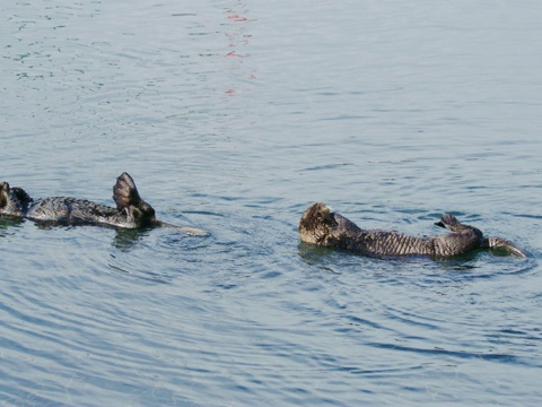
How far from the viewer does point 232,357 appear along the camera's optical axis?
12.3 metres

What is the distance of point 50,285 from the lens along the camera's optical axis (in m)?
14.6

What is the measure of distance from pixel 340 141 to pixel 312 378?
10.4m

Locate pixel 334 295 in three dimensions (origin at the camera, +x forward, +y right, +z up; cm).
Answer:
(1412, 43, -62)

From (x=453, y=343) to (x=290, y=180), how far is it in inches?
282

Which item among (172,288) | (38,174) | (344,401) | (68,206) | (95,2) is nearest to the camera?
(344,401)

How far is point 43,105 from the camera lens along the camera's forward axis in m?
25.2

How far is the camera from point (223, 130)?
76.3ft

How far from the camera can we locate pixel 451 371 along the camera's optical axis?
39.0ft

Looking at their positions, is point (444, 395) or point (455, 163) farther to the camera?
point (455, 163)

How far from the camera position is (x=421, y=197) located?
18.3 metres

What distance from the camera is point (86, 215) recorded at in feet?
56.2

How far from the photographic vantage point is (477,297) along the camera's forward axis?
13.9 meters

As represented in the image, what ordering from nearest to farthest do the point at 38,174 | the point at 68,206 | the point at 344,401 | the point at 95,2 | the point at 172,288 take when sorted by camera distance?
the point at 344,401
the point at 172,288
the point at 68,206
the point at 38,174
the point at 95,2

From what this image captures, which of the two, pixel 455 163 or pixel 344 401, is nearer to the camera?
pixel 344 401

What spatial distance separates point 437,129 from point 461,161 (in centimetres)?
241

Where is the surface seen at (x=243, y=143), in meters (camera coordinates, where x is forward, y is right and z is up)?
(22.28, -0.29, 0.64)

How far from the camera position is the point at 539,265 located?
49.5 feet

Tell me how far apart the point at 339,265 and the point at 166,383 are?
3.79m

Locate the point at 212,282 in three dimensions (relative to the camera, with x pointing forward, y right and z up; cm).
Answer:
(1463, -40, -55)

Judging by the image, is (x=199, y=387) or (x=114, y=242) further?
(x=114, y=242)

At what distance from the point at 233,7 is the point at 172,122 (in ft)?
46.7

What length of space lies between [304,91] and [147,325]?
13.5 meters
